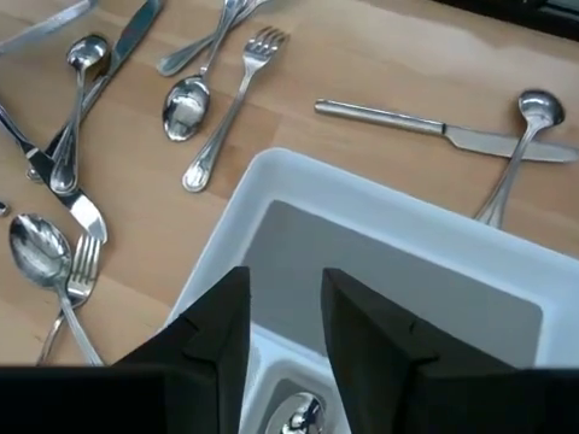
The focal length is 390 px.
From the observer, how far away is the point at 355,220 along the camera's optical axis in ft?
1.00

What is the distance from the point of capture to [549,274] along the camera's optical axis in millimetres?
273

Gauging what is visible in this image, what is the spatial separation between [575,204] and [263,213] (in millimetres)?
253

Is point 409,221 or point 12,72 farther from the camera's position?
point 12,72

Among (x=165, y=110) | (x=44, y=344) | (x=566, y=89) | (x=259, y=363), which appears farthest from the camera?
(x=566, y=89)

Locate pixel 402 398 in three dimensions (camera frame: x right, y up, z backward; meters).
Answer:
(0.018, -0.029, -0.064)

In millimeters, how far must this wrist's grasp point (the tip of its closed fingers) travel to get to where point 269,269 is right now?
183

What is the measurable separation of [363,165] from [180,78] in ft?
0.61

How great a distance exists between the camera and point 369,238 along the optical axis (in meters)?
0.31

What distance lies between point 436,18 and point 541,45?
102 millimetres

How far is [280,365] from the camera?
0.759ft

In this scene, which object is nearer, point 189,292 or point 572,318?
point 189,292

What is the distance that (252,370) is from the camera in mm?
228

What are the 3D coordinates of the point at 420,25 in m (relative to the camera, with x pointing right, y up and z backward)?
(0.129, 0.190, -0.400)

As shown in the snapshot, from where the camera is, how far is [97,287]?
10.95 inches

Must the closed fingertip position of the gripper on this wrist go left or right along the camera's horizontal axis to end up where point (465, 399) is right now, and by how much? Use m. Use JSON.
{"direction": "right", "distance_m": 0.021}

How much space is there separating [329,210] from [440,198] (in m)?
0.10

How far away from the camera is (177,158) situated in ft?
1.06

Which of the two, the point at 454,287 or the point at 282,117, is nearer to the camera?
the point at 454,287

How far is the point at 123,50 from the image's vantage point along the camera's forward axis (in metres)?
0.36

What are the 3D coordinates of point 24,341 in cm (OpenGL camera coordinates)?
(-18.7, -8.8, -25.9)

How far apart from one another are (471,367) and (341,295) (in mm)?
32

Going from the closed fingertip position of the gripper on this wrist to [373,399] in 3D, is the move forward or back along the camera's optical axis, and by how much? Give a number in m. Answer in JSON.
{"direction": "back", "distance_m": 0.035}

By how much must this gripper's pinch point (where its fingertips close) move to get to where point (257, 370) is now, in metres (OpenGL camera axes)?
(-0.019, -0.071, -0.118)

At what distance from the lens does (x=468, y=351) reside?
65mm

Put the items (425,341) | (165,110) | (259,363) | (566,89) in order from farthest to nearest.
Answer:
(566,89), (165,110), (259,363), (425,341)

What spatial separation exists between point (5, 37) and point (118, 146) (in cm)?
18.2
